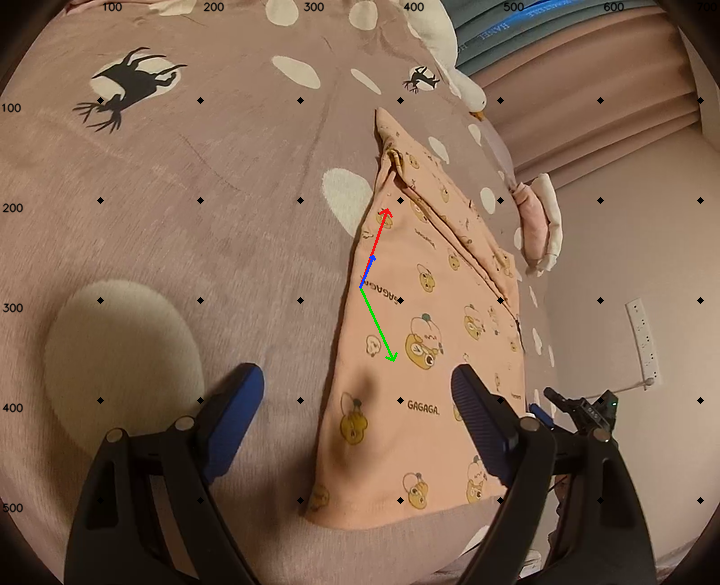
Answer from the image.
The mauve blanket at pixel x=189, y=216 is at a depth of 10.7 centimetres.
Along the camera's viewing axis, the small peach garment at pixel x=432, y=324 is 21.9 centimetres out.
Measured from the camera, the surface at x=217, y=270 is 11.1 centimetres away.
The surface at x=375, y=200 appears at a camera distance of 21.8 centimetres.
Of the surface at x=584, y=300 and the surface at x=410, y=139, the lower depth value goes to the surface at x=410, y=139.
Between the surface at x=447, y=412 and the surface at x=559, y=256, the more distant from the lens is the surface at x=559, y=256.
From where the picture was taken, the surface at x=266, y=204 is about 14.3 centimetres away.
